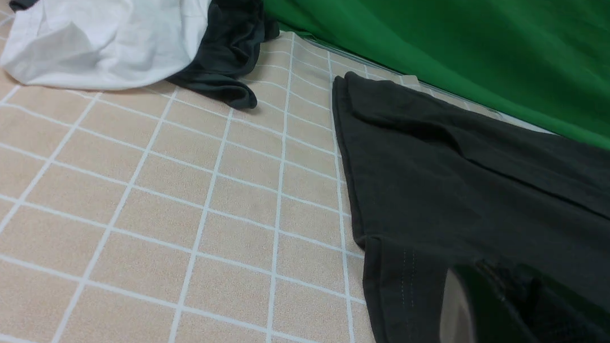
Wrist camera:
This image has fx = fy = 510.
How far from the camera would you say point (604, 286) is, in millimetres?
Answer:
419 millimetres
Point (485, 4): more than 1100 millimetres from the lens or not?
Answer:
no
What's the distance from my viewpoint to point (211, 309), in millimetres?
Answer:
261 millimetres
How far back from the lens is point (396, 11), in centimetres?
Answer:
63.5 centimetres
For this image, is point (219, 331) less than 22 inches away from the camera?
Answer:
yes
